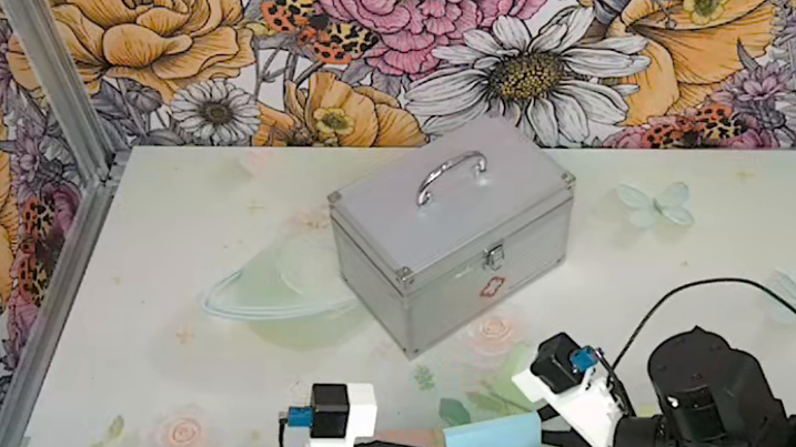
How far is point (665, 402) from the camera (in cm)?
56.1
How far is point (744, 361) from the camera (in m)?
0.54
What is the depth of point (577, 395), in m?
0.60
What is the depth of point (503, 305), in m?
1.07
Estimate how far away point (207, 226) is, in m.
1.16
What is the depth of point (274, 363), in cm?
101.2
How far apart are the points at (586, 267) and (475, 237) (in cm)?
22.8
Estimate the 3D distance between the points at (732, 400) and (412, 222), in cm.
50.2
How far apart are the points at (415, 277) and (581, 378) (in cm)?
33.9
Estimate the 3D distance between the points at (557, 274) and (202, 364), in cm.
45.8
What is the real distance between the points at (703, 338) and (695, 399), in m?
0.05
